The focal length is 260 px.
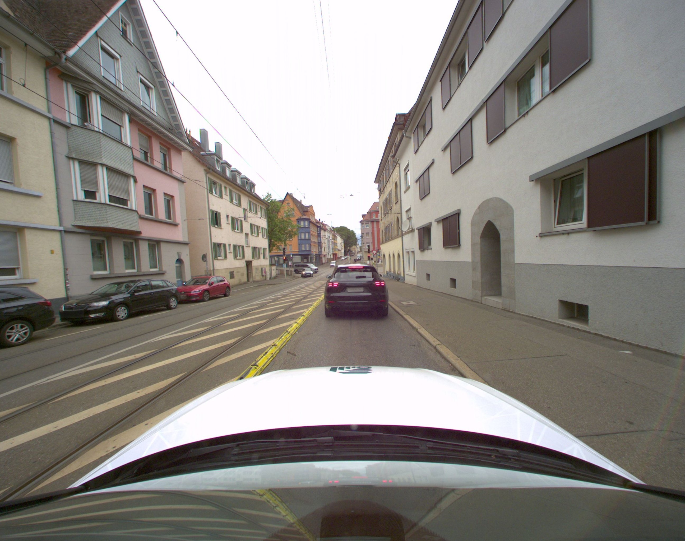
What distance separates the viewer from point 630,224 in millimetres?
3769

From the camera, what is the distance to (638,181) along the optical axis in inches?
145

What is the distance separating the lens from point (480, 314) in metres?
6.86

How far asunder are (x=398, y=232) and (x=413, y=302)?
47.9 feet

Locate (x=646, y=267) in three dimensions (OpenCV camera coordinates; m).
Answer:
(4.33, -0.02, 3.70)

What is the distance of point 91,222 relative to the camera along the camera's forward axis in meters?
11.7

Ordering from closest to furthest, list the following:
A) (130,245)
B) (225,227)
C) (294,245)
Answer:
(130,245) < (225,227) < (294,245)

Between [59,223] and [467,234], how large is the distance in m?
16.4

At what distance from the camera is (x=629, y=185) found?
378cm

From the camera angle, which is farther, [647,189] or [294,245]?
[294,245]

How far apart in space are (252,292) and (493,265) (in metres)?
15.6

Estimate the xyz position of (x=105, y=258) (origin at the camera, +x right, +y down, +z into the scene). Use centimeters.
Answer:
(-1222, -52, 1296)

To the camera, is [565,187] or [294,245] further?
[294,245]

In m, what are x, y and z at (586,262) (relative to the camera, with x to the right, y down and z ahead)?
(4.34, -0.11, 4.65)

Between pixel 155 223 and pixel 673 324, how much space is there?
69.3 feet

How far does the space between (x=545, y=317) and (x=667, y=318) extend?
223 centimetres

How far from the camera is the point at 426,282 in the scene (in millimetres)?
14338

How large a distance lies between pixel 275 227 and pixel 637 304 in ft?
134

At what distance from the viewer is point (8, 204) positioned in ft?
30.0

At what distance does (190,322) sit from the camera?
8.07 m

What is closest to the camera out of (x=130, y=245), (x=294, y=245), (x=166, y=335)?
(x=166, y=335)

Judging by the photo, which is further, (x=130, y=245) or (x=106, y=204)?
(x=130, y=245)

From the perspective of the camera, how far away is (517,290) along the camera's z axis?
6575 mm
